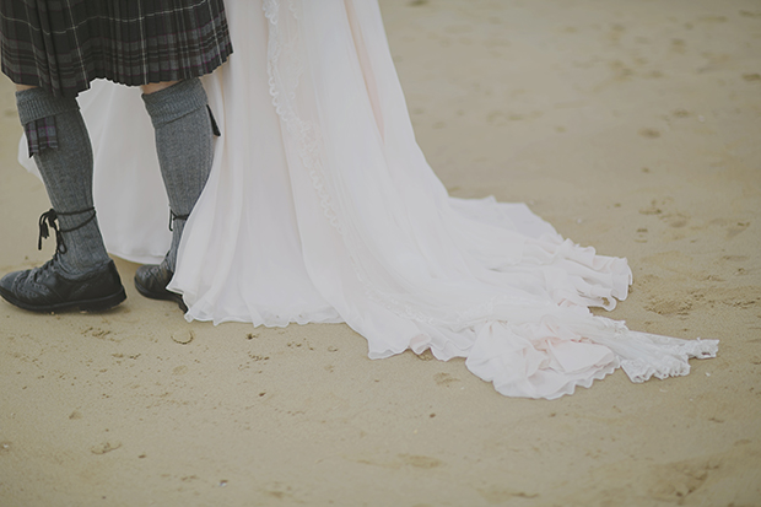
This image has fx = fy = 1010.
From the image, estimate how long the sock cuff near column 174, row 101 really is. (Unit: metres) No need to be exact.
0.1 m
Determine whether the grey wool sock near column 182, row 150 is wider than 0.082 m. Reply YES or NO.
YES
